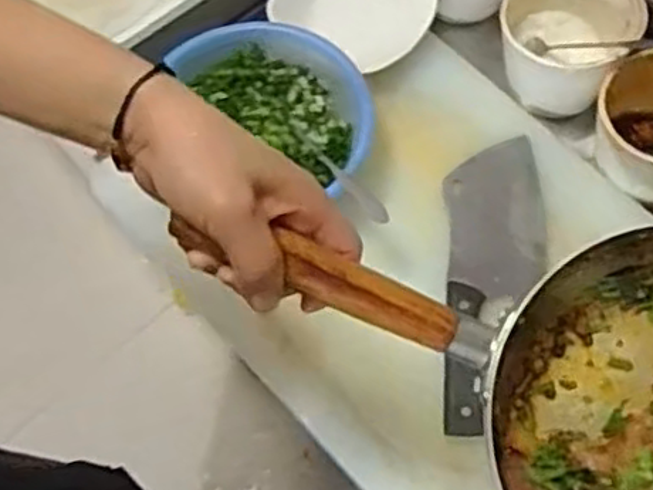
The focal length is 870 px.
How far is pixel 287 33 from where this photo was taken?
0.70 m

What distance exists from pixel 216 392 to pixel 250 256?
1.08 metres

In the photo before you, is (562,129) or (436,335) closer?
(436,335)

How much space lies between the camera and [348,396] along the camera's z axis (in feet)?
2.11

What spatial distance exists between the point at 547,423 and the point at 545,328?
53 millimetres

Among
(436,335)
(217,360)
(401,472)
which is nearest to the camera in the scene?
(436,335)

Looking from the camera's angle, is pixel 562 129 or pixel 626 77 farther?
pixel 562 129

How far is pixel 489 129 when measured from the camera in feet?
2.39

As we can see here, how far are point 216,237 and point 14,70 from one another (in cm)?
11.6

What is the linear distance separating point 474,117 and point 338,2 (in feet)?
0.52

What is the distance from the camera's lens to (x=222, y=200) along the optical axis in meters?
0.38

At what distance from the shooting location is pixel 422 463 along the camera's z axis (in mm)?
618

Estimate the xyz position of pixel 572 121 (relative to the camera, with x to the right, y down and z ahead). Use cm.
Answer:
(21.7, -10.8, 75.0)

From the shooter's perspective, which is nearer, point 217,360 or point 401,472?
point 401,472

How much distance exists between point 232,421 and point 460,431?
2.769 feet

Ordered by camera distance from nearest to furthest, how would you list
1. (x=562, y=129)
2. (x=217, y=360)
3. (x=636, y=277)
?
(x=636, y=277) < (x=562, y=129) < (x=217, y=360)

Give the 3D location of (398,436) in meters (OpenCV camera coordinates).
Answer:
(0.051, 0.136, 0.628)

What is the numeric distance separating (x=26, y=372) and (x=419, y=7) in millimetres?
1013

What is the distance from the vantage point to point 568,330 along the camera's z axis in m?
0.50

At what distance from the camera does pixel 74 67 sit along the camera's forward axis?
1.304ft

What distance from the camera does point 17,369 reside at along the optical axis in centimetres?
147.6

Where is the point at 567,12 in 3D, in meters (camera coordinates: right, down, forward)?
(0.210, -0.203, 0.740)

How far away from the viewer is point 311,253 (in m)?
0.42
